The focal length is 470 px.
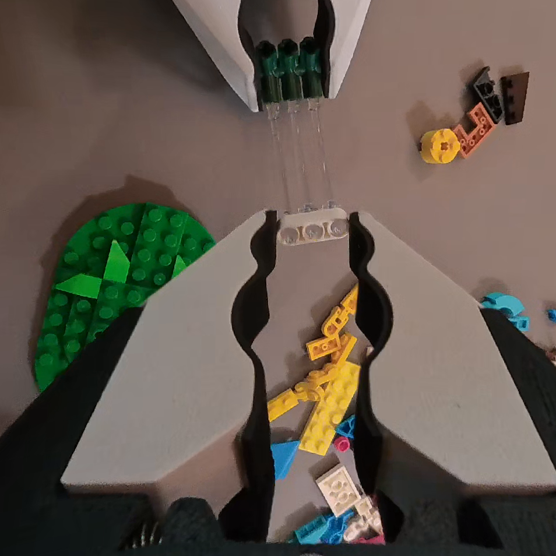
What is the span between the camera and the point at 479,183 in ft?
0.772

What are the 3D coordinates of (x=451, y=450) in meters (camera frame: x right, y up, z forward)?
(0.025, -0.025, 0.067)

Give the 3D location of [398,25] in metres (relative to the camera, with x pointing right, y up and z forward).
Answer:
(0.055, 0.115, 0.205)

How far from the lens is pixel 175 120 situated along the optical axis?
18.7 centimetres

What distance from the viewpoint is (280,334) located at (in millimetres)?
220

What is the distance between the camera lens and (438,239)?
0.235 meters

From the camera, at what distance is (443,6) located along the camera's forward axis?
210 mm

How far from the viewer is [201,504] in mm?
63

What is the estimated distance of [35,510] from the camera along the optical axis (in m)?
0.065

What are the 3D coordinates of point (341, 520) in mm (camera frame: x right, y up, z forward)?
(34, -125, 247)

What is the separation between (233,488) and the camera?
0.076m

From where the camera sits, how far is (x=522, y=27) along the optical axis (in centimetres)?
22.4
